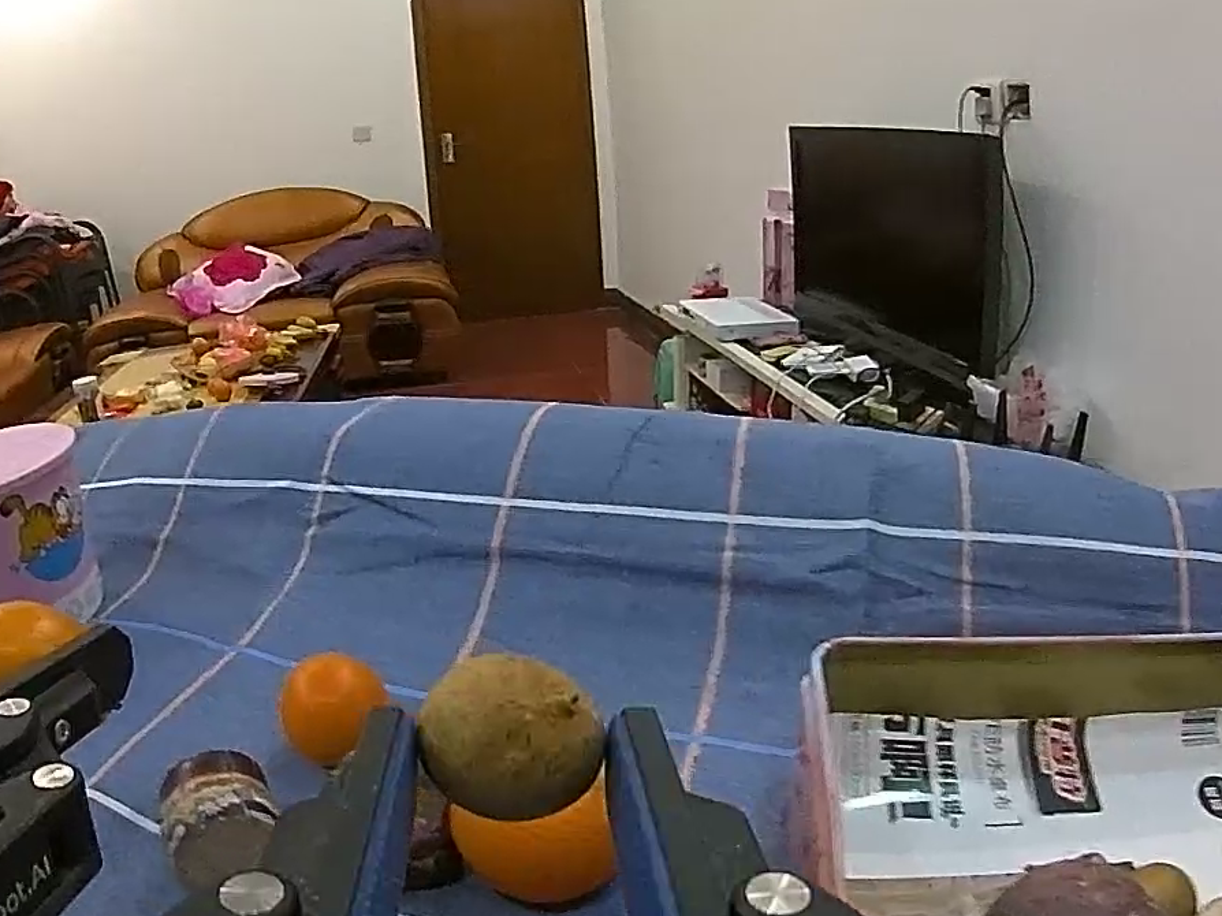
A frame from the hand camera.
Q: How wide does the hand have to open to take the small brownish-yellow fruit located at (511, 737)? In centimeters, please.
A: about 2.6 cm
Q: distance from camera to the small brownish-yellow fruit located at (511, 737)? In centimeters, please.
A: about 11.2 cm
